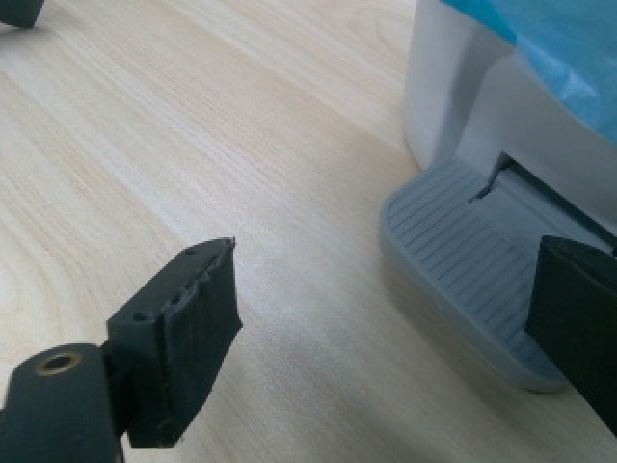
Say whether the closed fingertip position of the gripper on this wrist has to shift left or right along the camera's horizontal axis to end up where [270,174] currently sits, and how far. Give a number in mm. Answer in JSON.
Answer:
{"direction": "left", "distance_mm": 32}

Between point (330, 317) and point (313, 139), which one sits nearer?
point (330, 317)

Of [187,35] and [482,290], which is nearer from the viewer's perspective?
[482,290]

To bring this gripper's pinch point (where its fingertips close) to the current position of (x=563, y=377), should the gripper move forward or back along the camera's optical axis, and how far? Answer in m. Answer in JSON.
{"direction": "back", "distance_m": 0.026}

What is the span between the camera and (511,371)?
0.09 metres

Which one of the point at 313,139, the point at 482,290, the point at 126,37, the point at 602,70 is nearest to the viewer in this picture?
the point at 602,70

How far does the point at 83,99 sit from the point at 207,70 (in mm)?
51

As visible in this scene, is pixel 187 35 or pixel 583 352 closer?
pixel 583 352

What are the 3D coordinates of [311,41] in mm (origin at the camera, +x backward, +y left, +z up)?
(-201, -2, 91)

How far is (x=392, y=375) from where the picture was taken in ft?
0.38

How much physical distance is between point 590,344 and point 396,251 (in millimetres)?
45

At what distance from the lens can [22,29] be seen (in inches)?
8.05

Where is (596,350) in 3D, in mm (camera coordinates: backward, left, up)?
(-68, -50, -21)

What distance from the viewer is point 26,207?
0.488 ft

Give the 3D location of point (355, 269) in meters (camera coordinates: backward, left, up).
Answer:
(-0.134, -0.015, -0.012)

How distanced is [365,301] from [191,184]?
75 millimetres

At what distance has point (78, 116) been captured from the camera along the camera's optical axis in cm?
17.2

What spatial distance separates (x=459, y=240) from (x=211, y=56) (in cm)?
14.9

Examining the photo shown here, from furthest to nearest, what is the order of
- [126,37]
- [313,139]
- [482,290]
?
[126,37]
[313,139]
[482,290]

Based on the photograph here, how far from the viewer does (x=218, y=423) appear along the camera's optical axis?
0.363ft

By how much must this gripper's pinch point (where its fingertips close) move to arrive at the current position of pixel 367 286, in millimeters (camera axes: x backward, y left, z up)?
(-20, 0, -11)

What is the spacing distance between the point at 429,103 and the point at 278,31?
110mm

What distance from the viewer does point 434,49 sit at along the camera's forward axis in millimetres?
115

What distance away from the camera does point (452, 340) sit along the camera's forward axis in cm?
12.1

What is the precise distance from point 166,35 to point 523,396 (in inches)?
8.24

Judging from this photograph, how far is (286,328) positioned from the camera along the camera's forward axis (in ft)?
0.41

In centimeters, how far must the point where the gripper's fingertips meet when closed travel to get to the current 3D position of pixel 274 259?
3.9
